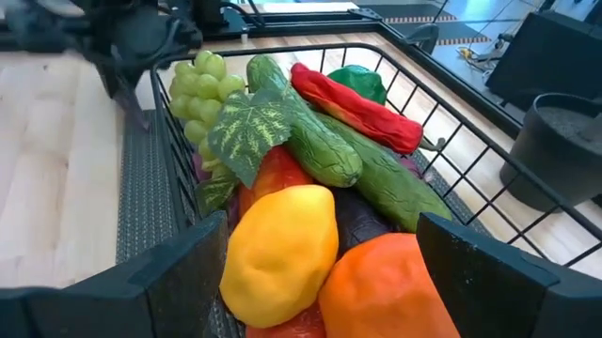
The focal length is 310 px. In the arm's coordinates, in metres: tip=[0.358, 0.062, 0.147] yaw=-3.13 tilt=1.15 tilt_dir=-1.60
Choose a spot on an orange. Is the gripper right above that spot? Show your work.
Orange: at (381, 285)
Spot straight below the gripper: (313, 278)
Offset right in the image ≈ 0.026 m
Offset up in the image ≈ -0.009 m
Image right, in the arm's axes = (cos(yaw), sin(yaw)) = (cos(-3.13), sin(-3.13)) = (-1.000, -0.012)
Image up, in the arm's axes = (-sin(yaw), cos(yaw)) = (0.012, -1.000)
Move = offset right · image right + offset up · image up = 0.026 · (-1.000, -0.012) + (-0.009) · (0.012, -1.000) = (-0.026, 0.009) m
Target = tip + move = (0.358, 0.062) + (-0.026, 0.009) = (0.332, 0.071) m
Distance to move = √((-0.026)² + 0.009²) = 0.028 m
Lined up (within 0.02 m)? 0.028 ≥ 0.02, so no
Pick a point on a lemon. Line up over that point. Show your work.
Lemon: at (283, 248)
Spot straight below the gripper: (313, 278)
Offset right in the image ≈ -0.015 m
Offset up in the image ≈ 0.010 m
Image right, in the arm's axes = (cos(yaw), sin(yaw)) = (cos(-3.13), sin(-3.13)) = (-1.000, -0.012)
Image up, in the arm's axes = (-sin(yaw), cos(yaw)) = (0.012, -1.000)
Move = offset right · image right + offset up · image up = -0.015 · (-1.000, -0.012) + 0.010 · (0.012, -1.000) = (0.015, -0.010) m
Target = tip + move = (0.358, 0.062) + (0.015, -0.010) = (0.373, 0.052) m
Distance to move = √(0.015² + (-0.010)²) = 0.018 m
Lined up before the move (within 0.02 m)? 0.018 < 0.02, so yes
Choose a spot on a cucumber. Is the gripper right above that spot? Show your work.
Cucumber: at (310, 141)
Spot straight below the gripper: (313, 278)
Offset right in the image ≈ 0.000 m
Offset up in the image ≈ 0.093 m
Image right, in the arm's axes = (cos(yaw), sin(yaw)) = (cos(-3.13), sin(-3.13)) = (-1.000, -0.012)
Image up, in the arm's axes = (-sin(yaw), cos(yaw)) = (0.012, -1.000)
Move = offset right · image right + offset up · image up = 0.000 · (-1.000, -0.012) + 0.093 · (0.012, -1.000) = (0.001, -0.093) m
Target = tip + move = (0.358, 0.062) + (0.001, -0.093) = (0.359, -0.031) m
Distance to move = √(0.001² + (-0.093)²) = 0.093 m
Lined up (within 0.02 m)? 0.093 ≥ 0.02, so no
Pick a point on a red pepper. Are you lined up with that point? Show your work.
Red pepper: at (357, 108)
Spot straight below the gripper: (313, 278)
Offset right in the image ≈ 0.042 m
Offset up in the image ≈ 0.150 m
Image right, in the arm's axes = (cos(yaw), sin(yaw)) = (cos(-3.13), sin(-3.13)) = (-1.000, -0.012)
Image up, in the arm's axes = (-sin(yaw), cos(yaw)) = (0.012, -1.000)
Move = offset right · image right + offset up · image up = 0.042 · (-1.000, -0.012) + 0.150 · (0.012, -1.000) = (-0.040, -0.151) m
Target = tip + move = (0.358, 0.062) + (-0.040, -0.151) = (0.318, -0.089) m
Distance to move = √((-0.040)² + (-0.151)²) = 0.156 m
Lined up (within 0.02 m)? 0.156 ≥ 0.02, so no
